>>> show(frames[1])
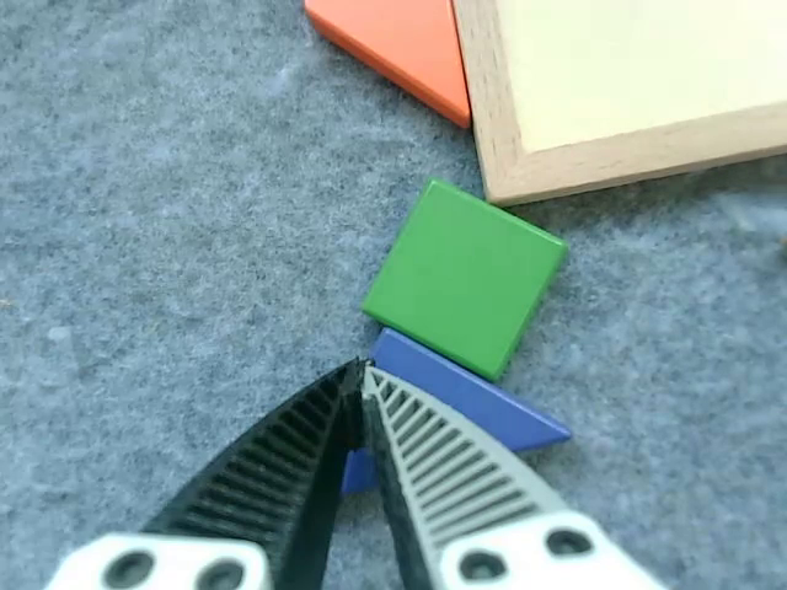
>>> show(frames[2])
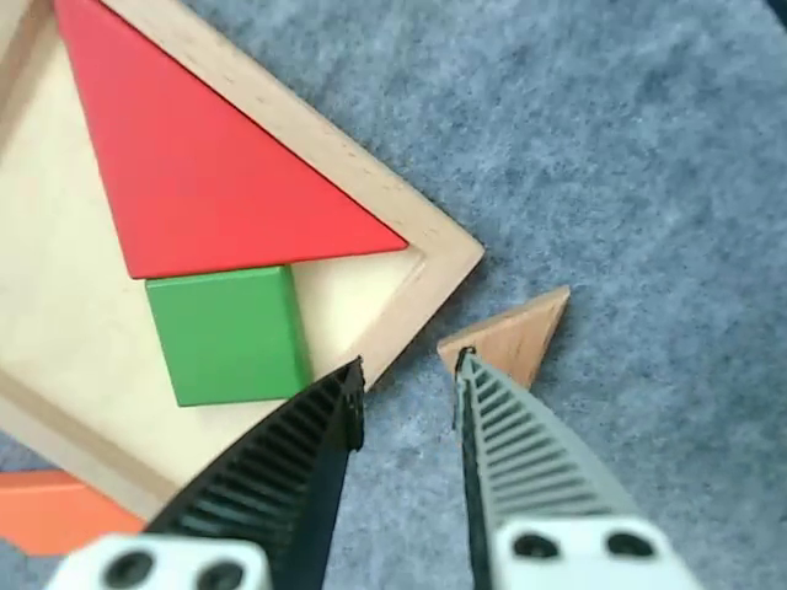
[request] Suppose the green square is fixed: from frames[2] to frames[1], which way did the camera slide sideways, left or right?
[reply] left
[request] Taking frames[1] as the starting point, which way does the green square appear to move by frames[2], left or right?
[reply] left
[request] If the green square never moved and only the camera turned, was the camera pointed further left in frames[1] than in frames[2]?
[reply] yes
